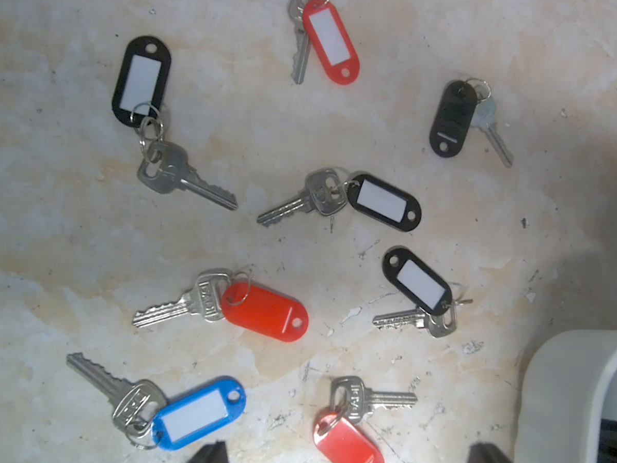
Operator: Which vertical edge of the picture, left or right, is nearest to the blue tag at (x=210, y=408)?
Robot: left
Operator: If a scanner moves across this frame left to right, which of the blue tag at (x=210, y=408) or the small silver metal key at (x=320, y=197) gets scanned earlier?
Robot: the blue tag
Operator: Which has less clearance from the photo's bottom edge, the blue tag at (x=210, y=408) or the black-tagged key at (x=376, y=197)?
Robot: the blue tag
